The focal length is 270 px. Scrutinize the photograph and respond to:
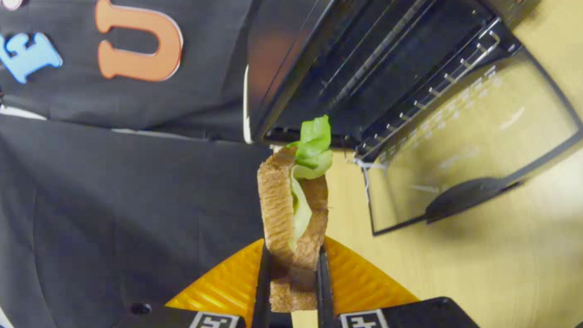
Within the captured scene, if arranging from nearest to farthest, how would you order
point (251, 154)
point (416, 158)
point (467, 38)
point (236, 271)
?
point (236, 271) < point (467, 38) < point (416, 158) < point (251, 154)

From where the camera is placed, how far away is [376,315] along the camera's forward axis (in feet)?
0.227

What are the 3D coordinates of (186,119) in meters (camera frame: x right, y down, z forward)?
(-0.379, -0.177, 0.908)

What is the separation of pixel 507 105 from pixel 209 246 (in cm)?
92.4

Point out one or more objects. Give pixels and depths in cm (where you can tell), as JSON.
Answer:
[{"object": "orange ridged plate", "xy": [365, 284], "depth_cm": 9.6}, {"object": "wire rack", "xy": [448, 78]}]

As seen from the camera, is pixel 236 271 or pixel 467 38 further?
pixel 467 38

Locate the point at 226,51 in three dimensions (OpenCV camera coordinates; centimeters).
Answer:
(-18.2, -35.5, 66.9)

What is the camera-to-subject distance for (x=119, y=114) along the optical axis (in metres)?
0.849

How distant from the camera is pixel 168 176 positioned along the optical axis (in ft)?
2.958

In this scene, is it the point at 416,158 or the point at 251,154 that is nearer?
the point at 416,158

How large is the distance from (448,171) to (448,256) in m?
0.121

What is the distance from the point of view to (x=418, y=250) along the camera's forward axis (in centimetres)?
31.2

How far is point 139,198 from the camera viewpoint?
83.1 centimetres

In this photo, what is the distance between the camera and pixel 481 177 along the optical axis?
242mm

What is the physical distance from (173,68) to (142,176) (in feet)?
1.489

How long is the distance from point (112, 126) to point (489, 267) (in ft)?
3.920

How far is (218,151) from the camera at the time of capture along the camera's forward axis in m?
1.010

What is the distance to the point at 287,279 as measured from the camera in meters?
0.127
